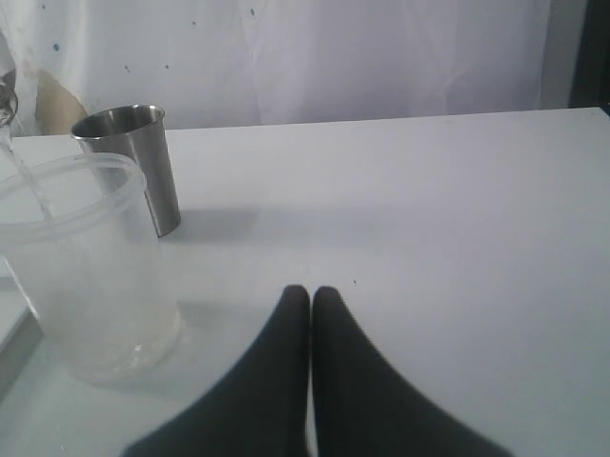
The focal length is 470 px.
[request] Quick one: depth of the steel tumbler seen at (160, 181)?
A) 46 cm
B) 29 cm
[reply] A)
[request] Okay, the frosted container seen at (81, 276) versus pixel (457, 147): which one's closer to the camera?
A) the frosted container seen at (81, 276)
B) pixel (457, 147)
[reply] A)
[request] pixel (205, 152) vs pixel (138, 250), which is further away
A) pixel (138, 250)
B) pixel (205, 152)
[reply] B)
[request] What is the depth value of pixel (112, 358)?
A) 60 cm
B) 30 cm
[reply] B)
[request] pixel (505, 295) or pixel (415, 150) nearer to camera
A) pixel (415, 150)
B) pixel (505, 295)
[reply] B)
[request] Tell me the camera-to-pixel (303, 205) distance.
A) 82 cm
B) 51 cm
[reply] B)
